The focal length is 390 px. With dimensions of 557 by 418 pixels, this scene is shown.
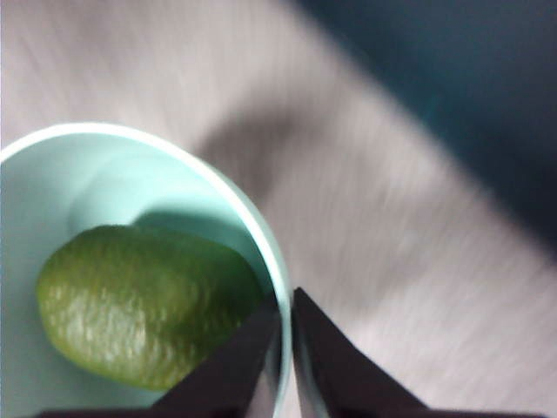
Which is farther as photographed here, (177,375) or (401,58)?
(401,58)

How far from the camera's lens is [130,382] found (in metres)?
0.118

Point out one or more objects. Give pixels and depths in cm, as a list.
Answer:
- dark green avocado (139, 318): 11.4 cm

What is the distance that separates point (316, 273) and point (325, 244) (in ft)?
0.050

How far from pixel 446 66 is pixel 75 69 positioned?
7.14 inches

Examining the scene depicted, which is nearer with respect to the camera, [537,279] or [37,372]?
[37,372]

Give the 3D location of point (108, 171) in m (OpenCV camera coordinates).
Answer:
(-0.063, -0.013, 0.139)

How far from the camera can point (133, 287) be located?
117 mm

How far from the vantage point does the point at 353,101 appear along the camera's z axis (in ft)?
0.593

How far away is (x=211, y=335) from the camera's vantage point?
11.8 cm

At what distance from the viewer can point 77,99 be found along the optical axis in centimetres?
20.6

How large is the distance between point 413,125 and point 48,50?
18.9 centimetres

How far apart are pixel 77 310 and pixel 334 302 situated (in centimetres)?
11.7

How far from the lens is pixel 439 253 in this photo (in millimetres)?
182

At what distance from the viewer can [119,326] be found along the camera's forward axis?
4.48 inches

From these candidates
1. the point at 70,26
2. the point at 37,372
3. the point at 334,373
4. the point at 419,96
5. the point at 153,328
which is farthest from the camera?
the point at 70,26

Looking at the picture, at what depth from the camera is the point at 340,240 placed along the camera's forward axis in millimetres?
190

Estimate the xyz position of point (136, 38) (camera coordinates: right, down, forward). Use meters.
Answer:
(-0.074, -0.084, 0.196)
